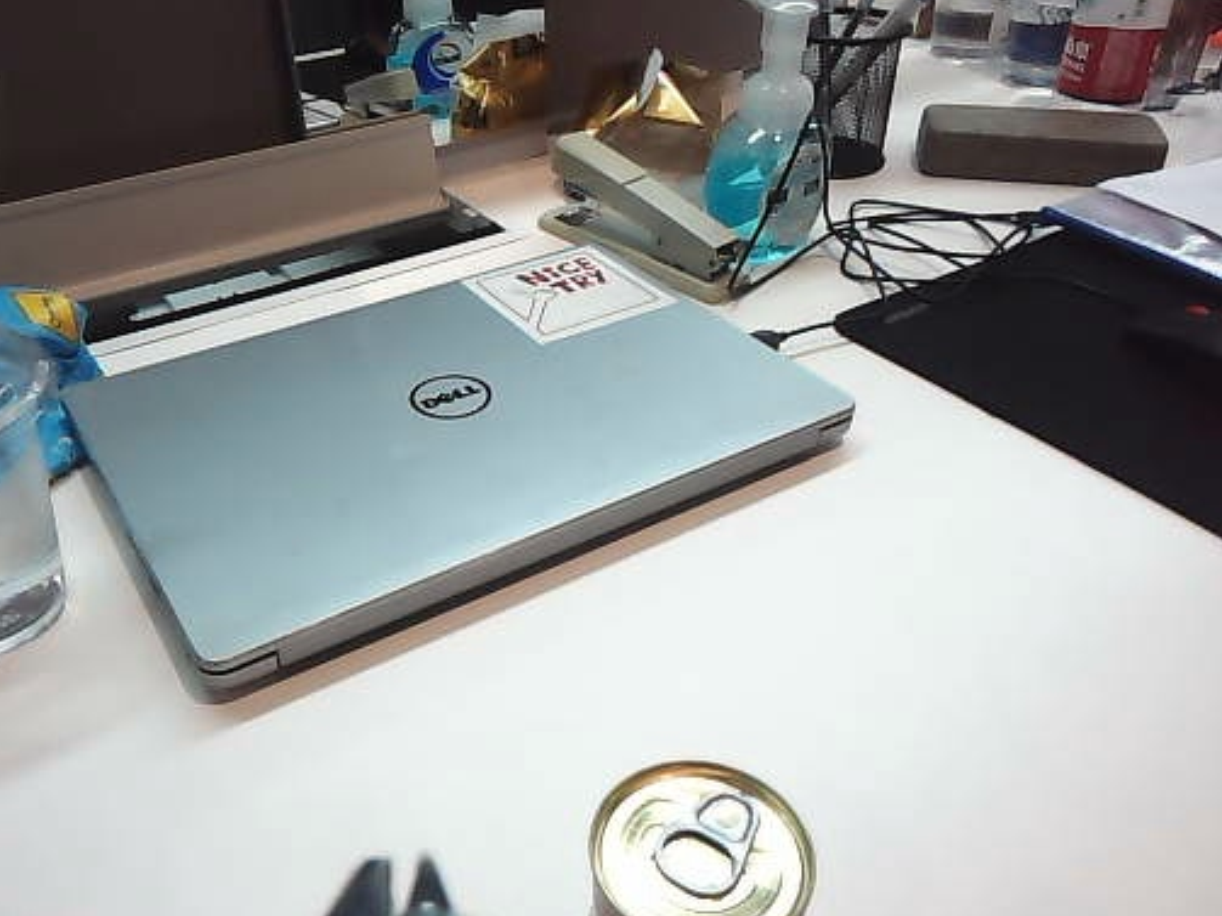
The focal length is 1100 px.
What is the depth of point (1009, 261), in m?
0.677
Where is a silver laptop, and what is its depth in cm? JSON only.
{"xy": [331, 477], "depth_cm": 48.3}
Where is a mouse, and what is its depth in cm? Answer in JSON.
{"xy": [1218, 343], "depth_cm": 54.5}
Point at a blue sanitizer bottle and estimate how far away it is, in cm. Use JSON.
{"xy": [754, 149], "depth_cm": 65.9}
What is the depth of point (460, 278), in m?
0.682
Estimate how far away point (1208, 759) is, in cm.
37.6
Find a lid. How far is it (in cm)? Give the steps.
Location: (698, 849)
Endpoints: (591, 856), (812, 856)
Size in pixels = 812 − 591 = 221 px
True size ≈ 5.3 cm
Depth = focal length × true size / size in pixels = 1100 × 5.3 / 221 = 26.4 cm
